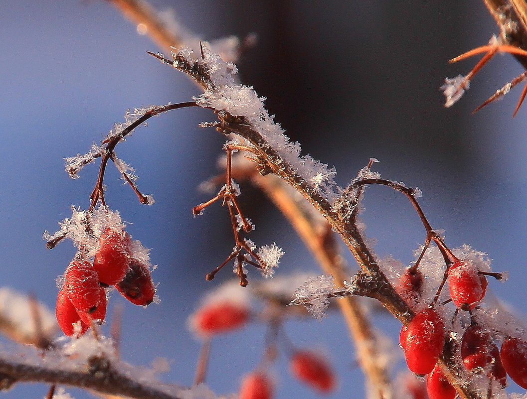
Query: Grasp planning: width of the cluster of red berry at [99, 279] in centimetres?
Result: 1.6 cm.
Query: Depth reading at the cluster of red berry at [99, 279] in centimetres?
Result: 10.2 cm.
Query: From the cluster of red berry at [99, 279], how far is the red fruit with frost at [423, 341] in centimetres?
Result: 5.0 cm.
